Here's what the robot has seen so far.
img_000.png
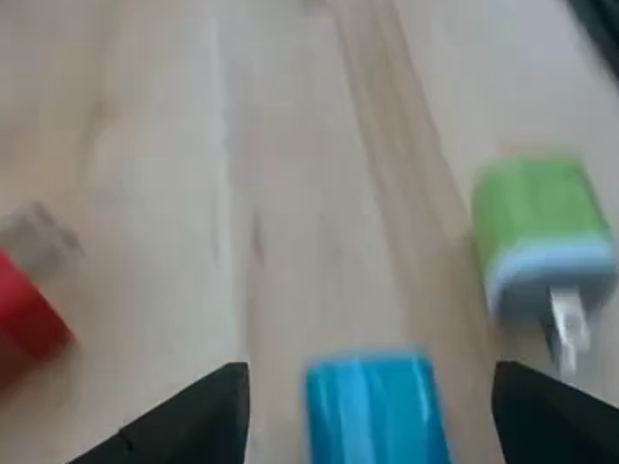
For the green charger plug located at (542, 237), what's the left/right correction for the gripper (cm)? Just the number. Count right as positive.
4.0
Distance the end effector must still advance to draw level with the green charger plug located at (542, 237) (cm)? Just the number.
3.2
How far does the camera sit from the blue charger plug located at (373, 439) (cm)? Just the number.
10.9
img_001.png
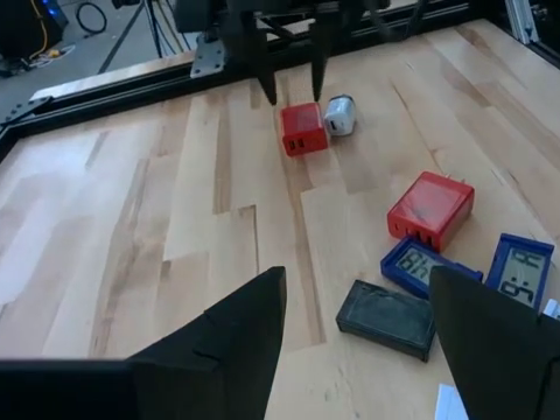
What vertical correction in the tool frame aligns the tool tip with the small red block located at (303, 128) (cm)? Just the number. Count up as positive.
0.4
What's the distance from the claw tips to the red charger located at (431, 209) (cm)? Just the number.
18.8
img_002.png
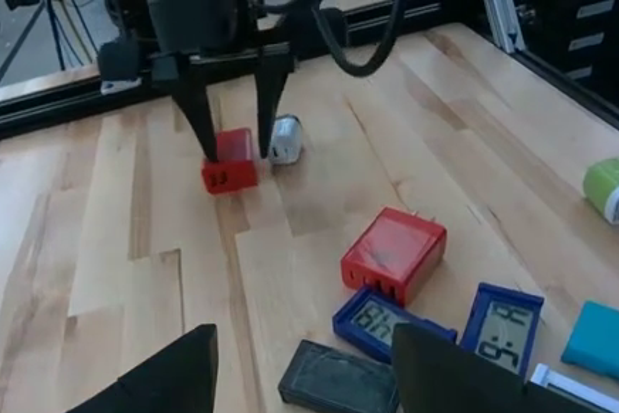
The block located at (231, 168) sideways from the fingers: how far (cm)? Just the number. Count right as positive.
-4.1
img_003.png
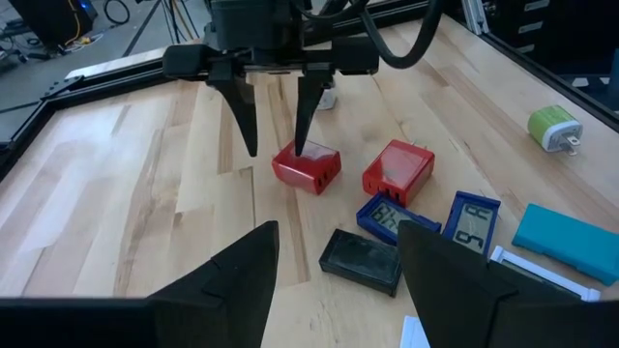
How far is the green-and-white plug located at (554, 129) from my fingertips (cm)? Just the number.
28.0
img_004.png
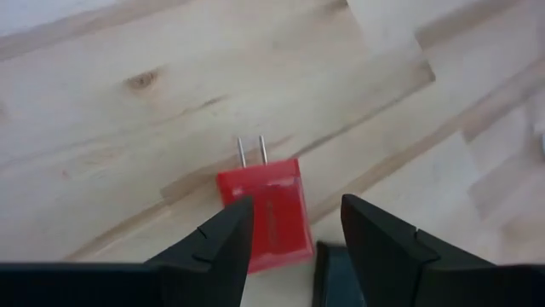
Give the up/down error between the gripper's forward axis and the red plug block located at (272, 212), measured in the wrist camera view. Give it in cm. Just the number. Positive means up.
-2.3
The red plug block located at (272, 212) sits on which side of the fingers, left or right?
left
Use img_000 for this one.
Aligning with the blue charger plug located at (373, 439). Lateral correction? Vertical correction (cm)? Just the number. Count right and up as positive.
-0.1, -1.0
